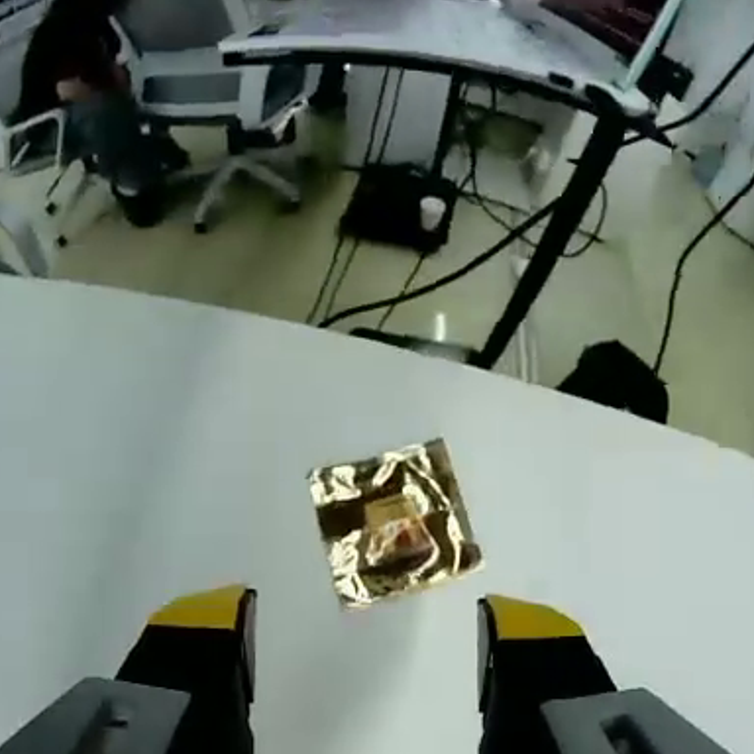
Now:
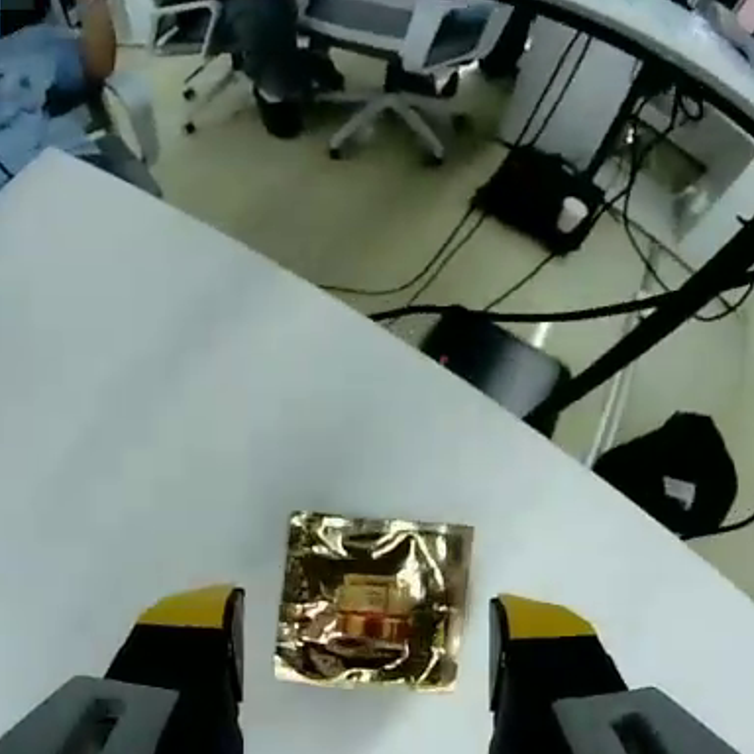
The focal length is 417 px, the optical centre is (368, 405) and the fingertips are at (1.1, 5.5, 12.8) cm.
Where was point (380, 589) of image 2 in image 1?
[395, 506]
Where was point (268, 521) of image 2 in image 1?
[290, 490]
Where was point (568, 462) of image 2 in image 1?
[513, 383]
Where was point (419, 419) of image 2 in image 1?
[375, 383]
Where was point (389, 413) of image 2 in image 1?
[352, 386]
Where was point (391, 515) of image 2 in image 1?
[379, 452]
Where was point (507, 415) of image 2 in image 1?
[448, 363]
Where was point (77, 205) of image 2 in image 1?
[19, 312]
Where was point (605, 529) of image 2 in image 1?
[569, 429]
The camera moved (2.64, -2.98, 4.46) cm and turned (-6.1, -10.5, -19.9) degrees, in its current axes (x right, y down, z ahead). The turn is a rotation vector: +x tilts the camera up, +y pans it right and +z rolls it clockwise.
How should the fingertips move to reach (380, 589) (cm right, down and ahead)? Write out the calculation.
Match in image 1: (395, 506)
Lens distortion: too large to triangulate
Estimated depth ~ 13.0 cm
Right of the camera ~ 0.4 cm
Down from the camera ~ 6.2 cm
Offset = (right, down, depth) - fingertips = (0.4, 6.2, 13.0) - (1.1, 5.5, 12.8) = (-0.7, 0.7, 0.2) cm
Between the fingers? yes
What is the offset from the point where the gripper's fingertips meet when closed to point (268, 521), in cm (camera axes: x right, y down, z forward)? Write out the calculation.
Match in image 1: (290, 490)
Lens distortion: small
Corrected for the turn = (290, 490) rotated by (6.1, 10.5, 19.9) degrees = (351, 427)
Parallax in y = 427 - 521 = -94 px
Pixels from centre = 427 - 405 = 22 px
Depth = (focal length * move down - pixels from centre * move ahead) / parallax = (417 * (-2.98) - 22 * 4.46) / (-94) = (-1242.66 - 98.12) / (-94) = -1340.78 / (-94) = 14.3 cm
Right of the camera ~ -3.6 cm
Down from the camera ~ 4.2 cm
Offset = (right, down, depth) - fingertips = (-3.6, 4.2, 14.3) - (1.1, 5.5, 12.8) = (-4.7, -1.3, 1.5) cm
Between the fingers? no
